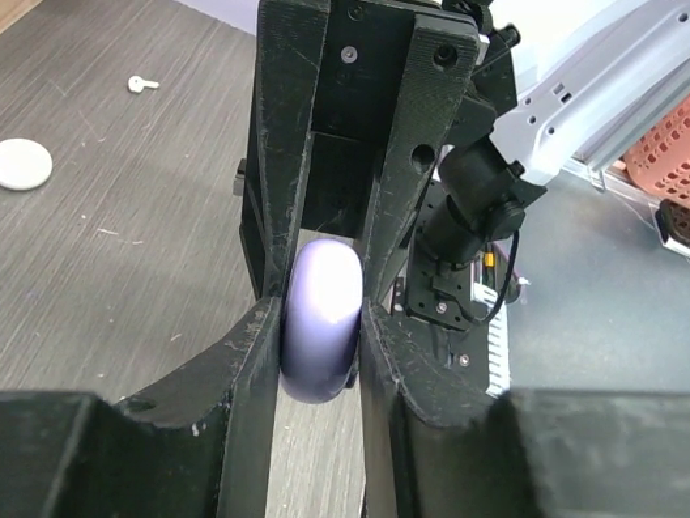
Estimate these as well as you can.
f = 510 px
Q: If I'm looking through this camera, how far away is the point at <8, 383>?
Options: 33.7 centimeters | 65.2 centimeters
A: 33.7 centimeters
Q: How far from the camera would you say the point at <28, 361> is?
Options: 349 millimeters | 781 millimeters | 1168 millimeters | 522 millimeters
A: 349 millimeters
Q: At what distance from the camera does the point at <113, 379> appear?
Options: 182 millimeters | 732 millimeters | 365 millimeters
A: 365 millimeters
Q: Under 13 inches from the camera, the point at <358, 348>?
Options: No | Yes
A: Yes
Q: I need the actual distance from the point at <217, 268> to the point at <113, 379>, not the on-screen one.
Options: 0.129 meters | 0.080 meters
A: 0.129 meters
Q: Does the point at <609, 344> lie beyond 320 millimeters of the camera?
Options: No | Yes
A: Yes
